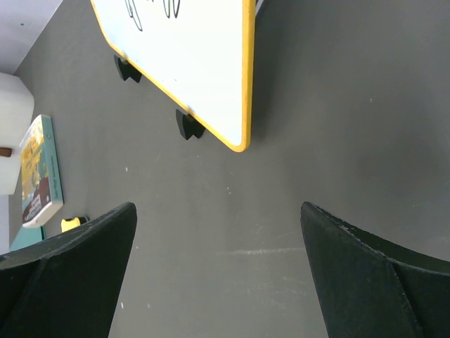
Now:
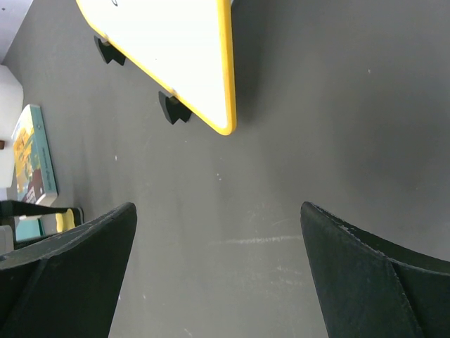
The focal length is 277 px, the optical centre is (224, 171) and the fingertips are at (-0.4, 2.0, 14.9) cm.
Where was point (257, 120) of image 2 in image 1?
[269, 139]
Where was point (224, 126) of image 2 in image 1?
[238, 144]
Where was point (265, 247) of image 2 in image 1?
[271, 258]
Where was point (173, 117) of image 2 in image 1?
[187, 133]
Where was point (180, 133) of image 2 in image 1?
[193, 148]
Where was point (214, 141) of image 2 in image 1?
[225, 157]
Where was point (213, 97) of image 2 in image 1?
[230, 117]
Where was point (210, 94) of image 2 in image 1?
[227, 115]
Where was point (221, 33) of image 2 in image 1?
[244, 63]
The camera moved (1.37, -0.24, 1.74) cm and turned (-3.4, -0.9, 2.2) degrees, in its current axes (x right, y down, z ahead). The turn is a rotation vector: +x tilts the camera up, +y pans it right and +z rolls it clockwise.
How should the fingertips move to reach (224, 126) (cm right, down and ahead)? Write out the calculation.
Match in image 1: (238, 144)
Lens distortion: small
Without the rotation = (238, 144) rotated by (3.4, 0.9, -2.2) degrees = (241, 127)
Shift in x = 241 − 224 = 17 px
Pixels from centre = 241 − 224 = 17 px
Depth = (focal length × move right − pixels from centre × move ahead) ÷ shift = (277 × 1.37 − 17 × 1.74) ÷ 17 = (379.49 − 29.58) ÷ 17 = 349.91 ÷ 17 = 20.6 cm
Right of the camera = (x − centre x) × depth ÷ focal length = (224 − 224) × 20.6 ÷ 277 = 0.0 cm
Down from the camera = (y − centre y) × depth ÷ focal length = (126 − 171) × 20.6 ÷ 277 = -3.3 cm
Offset = (right, down, depth) − fingertips = (0.0, -3.3, 20.6) − (-0.4, 2.0, 14.9) = (0.4, -5.3, 5.7) cm
Is that point where the fingertips would close? no
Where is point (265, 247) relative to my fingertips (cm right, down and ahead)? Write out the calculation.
Match in image 1: (271, 258)
Lens distortion: small
Without the rotation = (271, 258) rotated by (3.4, 0.9, -2.2) degrees = (278, 239)
Shift in x = 278 − 265 = 13 px
Pixels from centre = 278 − 224 = 54 px
Depth = (focal length × move right − pixels from centre × move ahead) ÷ shift = (277 × 1.37 − 54 × 1.74) ÷ 13 = (379.49 − 93.96) ÷ 13 = 285.53 ÷ 13 = 22.0 cm
Right of the camera = (x − centre x) × depth ÷ focal length = (265 − 224) × 22.0 ÷ 277 = 3.3 cm
Down from the camera = (y − centre y) × depth ÷ focal length = (247 − 171) × 22.0 ÷ 277 = 6.0 cm
Offset = (right, down, depth) − fingertips = (3.3, 6.0, 22.0) − (-0.4, 2.0, 14.9) = (3.7, 4.0, 7.1) cm
Is that point where the fingertips would close? no
